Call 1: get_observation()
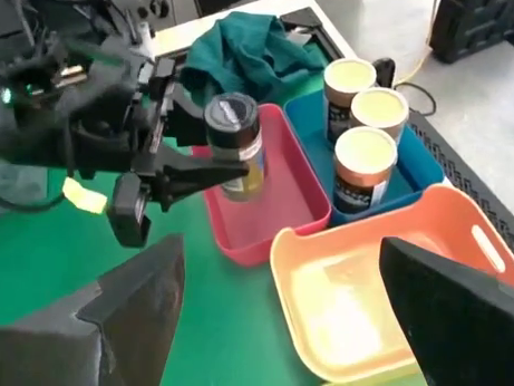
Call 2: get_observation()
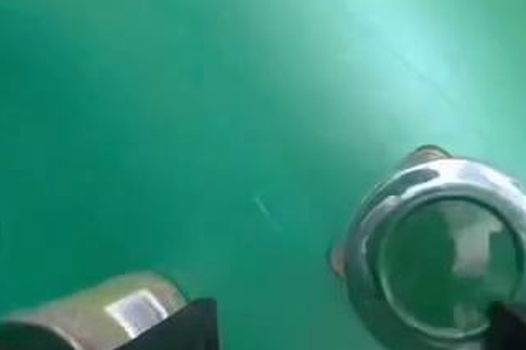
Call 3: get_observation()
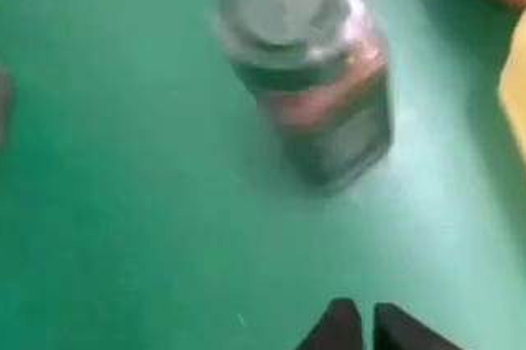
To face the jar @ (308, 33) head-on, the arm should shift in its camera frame up.
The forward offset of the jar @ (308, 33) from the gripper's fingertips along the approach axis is 5.9 centimeters.
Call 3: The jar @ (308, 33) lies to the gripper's left.
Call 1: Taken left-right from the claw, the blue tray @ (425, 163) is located 18.5 centimeters to the right.
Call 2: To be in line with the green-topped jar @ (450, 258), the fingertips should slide 1.7 centimeters to the right.
